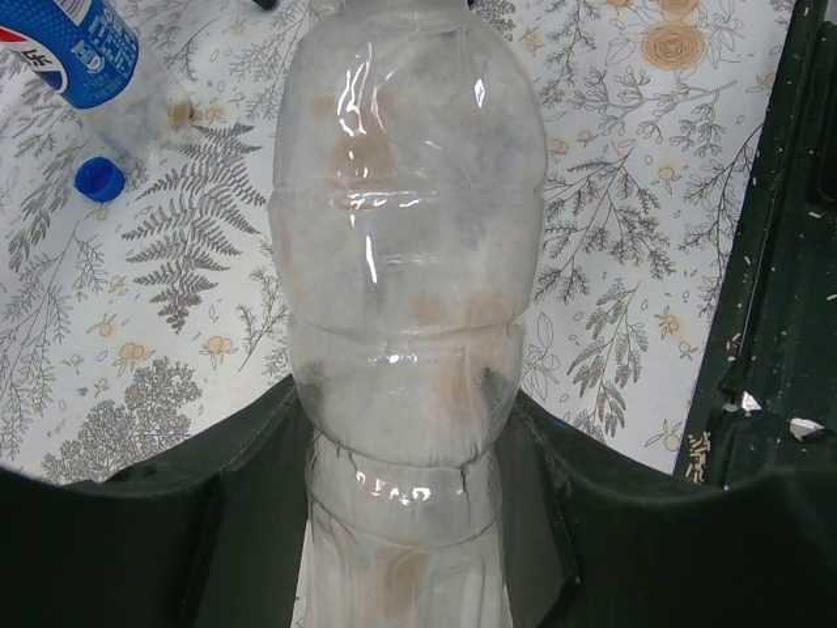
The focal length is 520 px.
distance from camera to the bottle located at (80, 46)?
about 0.274 m
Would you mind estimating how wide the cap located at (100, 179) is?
about 0.032 m
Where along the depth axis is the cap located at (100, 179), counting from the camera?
about 0.359 m
